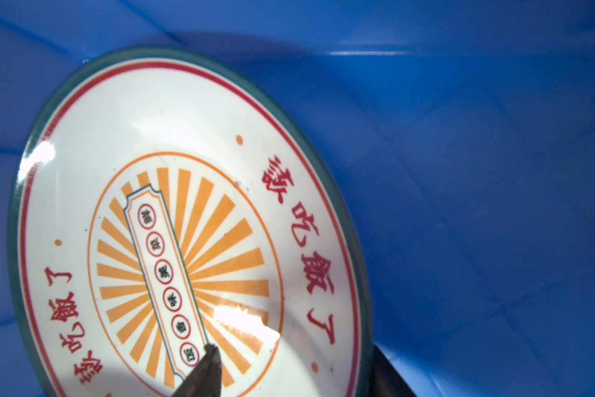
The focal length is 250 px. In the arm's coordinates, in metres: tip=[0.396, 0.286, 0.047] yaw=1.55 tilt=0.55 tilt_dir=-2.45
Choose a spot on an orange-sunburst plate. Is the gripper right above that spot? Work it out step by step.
Orange-sunburst plate: pixel (182, 247)
Where the gripper would land: (297, 348)
Error right in the picture ≈ -0.060 m
Error up in the picture ≈ 0.035 m
Picture right, in the arm's axes = (cos(yaw), sin(yaw)) = (cos(1.55), sin(1.55)) = (0.021, 1.000)
Picture up, in the arm's axes = (-sin(yaw), cos(yaw)) = (-1.000, 0.021)
Move = error right * picture right + error up * picture up = -0.060 * (0.021, 1.000) + 0.035 * (-1.000, 0.021) = (-0.036, -0.059) m
Target = tip + move = (0.396, 0.286) + (-0.036, -0.059) = (0.360, 0.227) m
Distance to move = sqrt((-0.036)^2 + (-0.059)^2) = 0.069 m
Lined up (within 0.02 m)? 0.069 >= 0.02, so no
